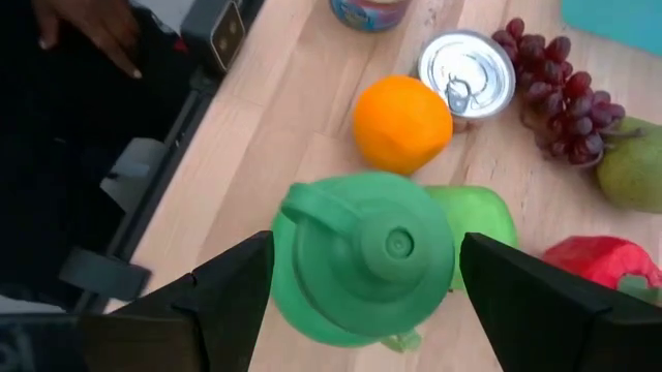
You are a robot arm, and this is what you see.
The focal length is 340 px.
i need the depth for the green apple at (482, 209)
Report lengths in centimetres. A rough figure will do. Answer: Roughly 20 cm.
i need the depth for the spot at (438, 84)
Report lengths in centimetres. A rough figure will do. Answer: Roughly 27 cm.
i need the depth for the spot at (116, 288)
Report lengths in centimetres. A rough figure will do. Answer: Roughly 23 cm.
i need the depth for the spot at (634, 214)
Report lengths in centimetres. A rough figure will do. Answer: Roughly 30 cm.
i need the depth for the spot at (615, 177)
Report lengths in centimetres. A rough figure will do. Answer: Roughly 27 cm.
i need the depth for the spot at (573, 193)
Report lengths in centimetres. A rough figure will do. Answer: Roughly 30 cm.
